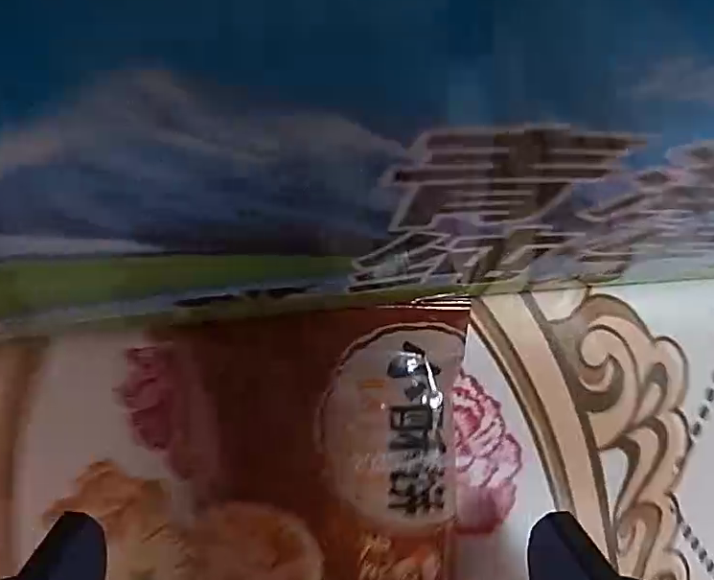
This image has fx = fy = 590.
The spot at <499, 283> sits 122 millimetres from the camera.
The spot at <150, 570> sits 121 millimetres from the camera.
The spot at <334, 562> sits 125 millimetres from the camera.
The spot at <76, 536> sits 94 millimetres from the camera.
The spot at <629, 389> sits 133 millimetres from the camera.
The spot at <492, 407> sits 131 millimetres from the camera.
